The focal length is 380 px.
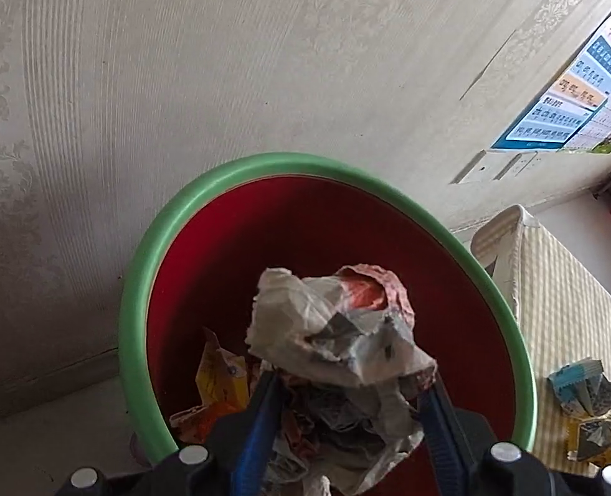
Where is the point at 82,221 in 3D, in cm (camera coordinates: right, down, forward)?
(-18.9, -2.6, 28.4)

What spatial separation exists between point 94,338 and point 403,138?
469 mm

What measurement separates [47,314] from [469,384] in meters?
0.419

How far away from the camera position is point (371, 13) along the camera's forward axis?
0.824 feet

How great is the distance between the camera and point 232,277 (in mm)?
308

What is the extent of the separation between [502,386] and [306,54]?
10.92 inches

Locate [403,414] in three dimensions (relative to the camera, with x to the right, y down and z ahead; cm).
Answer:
(2.8, 4.8, 10.1)

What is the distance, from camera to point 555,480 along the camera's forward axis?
0.060 m

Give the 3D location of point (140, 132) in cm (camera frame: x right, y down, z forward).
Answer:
(-12.0, -8.4, 25.0)

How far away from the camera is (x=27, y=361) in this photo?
38.5 cm

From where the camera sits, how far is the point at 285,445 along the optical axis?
0.114 m

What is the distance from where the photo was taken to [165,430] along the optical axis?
5.20 inches

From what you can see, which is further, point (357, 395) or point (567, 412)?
point (567, 412)

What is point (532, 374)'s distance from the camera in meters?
0.206

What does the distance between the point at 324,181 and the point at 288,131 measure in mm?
101

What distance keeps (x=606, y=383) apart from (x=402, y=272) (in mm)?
196

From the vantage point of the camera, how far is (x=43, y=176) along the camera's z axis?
22.4 centimetres

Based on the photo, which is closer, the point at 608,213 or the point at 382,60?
the point at 382,60

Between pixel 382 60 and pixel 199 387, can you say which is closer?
pixel 382 60

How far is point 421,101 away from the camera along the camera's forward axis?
1.266 ft

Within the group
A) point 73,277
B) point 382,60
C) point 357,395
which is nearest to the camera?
point 357,395

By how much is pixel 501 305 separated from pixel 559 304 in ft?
0.470

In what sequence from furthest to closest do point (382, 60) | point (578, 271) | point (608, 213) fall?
point (608, 213) → point (578, 271) → point (382, 60)
